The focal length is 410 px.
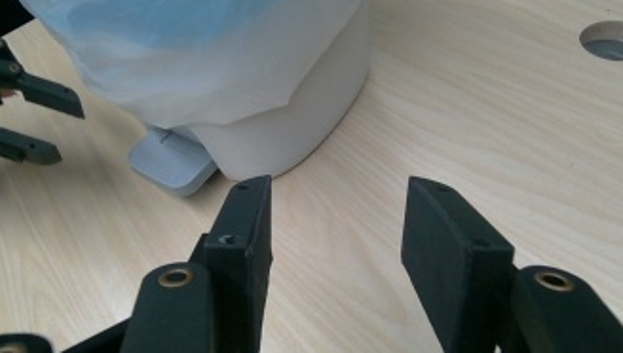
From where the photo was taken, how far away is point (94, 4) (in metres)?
0.179

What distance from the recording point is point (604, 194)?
25.5cm

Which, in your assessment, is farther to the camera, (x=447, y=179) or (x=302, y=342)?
(x=447, y=179)

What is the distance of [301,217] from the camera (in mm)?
281

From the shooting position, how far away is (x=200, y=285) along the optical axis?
67mm

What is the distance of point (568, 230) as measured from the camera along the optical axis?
246 millimetres

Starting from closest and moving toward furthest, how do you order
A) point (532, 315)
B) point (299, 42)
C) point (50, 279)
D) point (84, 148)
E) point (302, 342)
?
point (532, 315), point (299, 42), point (302, 342), point (50, 279), point (84, 148)

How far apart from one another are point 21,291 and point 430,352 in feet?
0.905

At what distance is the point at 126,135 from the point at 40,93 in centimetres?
9.7

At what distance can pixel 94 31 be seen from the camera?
191 mm

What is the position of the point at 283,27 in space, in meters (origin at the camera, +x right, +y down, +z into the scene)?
(-0.013, -0.072, 0.199)

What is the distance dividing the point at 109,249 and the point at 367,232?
0.185 metres

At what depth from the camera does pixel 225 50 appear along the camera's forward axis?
0.643 ft

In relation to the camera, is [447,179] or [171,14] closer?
[171,14]

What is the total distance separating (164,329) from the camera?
2.23 inches

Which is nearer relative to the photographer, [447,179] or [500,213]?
[500,213]

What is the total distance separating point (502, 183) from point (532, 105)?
0.075m

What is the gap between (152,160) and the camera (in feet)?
0.973

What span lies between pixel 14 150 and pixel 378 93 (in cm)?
26.2

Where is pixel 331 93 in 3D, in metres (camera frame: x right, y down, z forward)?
(0.014, -0.058, 0.289)

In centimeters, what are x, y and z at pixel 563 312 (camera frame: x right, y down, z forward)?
(3.7, 2.0, 6.1)

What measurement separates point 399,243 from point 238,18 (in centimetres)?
16.1

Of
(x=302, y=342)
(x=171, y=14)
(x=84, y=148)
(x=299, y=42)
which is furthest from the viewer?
(x=84, y=148)
